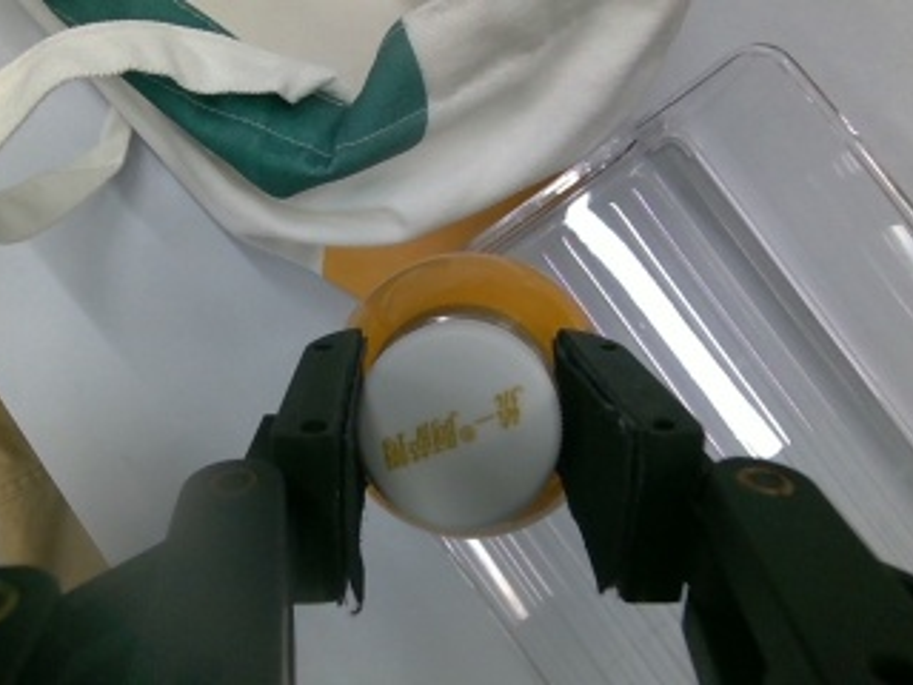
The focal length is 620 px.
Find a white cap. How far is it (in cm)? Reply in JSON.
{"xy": [460, 409], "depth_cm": 8.7}
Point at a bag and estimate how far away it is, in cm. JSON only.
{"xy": [323, 158], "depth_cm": 17.3}
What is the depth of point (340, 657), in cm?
26.8
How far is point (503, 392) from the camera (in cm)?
8.7
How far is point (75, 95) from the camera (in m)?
0.274
